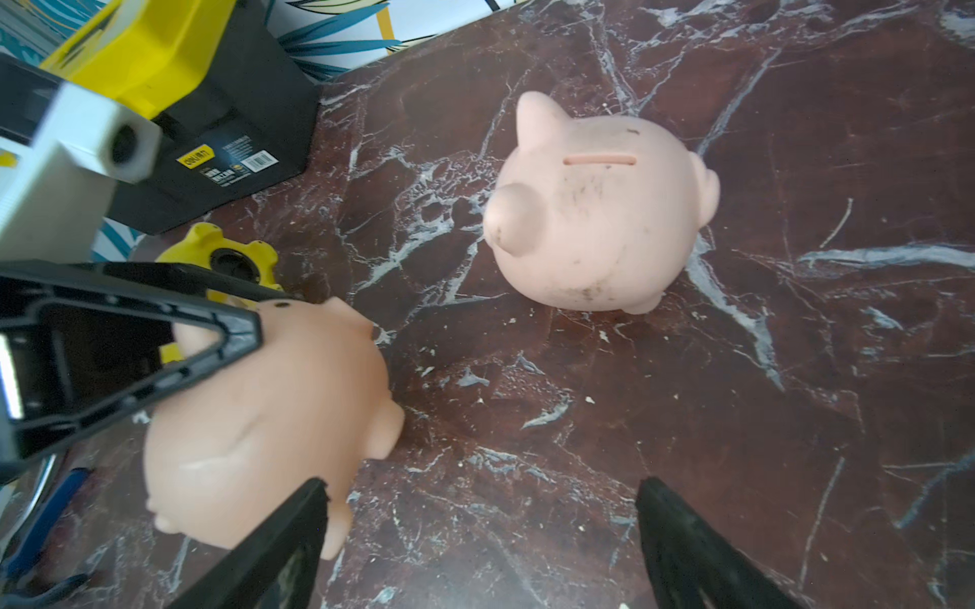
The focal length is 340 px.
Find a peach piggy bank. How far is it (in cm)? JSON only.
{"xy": [296, 413], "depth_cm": 14.7}
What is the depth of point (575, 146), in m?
0.166
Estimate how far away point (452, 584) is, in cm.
21.4
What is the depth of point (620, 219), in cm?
15.4
